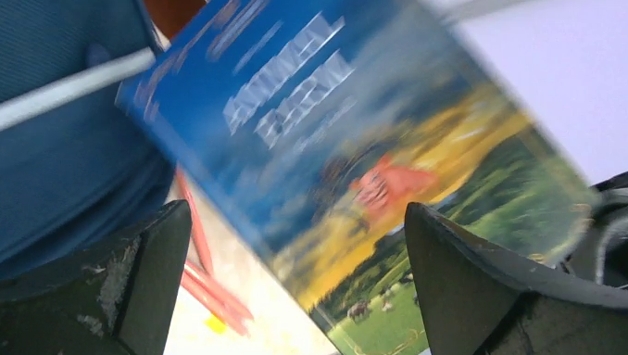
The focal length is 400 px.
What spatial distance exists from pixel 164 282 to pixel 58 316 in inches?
2.11

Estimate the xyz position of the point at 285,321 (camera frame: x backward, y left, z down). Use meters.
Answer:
(-0.515, 0.037, 0.182)

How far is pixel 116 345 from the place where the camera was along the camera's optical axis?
89mm

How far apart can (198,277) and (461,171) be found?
30.0cm

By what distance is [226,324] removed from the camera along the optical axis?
0.426m

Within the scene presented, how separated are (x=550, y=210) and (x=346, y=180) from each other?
0.305ft

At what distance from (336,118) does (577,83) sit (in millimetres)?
788

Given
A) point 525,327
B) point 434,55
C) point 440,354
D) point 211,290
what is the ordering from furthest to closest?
1. point 211,290
2. point 434,55
3. point 440,354
4. point 525,327

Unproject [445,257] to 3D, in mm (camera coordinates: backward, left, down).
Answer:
(-109, -35, 21)

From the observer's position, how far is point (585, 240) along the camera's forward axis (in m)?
0.202

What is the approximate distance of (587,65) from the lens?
2.558 ft

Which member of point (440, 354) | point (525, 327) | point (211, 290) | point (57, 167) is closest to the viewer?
point (525, 327)

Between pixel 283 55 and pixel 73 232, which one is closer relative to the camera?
pixel 283 55

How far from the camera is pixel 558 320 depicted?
2.49 inches

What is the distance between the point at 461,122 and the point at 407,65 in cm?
3.6

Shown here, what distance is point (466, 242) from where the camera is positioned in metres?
0.104

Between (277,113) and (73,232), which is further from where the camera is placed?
(73,232)

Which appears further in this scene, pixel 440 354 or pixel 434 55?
pixel 434 55

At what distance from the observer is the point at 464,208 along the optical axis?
0.192 metres

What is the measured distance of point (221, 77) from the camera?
19.5 cm

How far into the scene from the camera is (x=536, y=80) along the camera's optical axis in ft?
2.696

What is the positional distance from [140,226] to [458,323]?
0.088 meters

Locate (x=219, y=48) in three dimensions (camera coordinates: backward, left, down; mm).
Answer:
(-192, 47, -63)
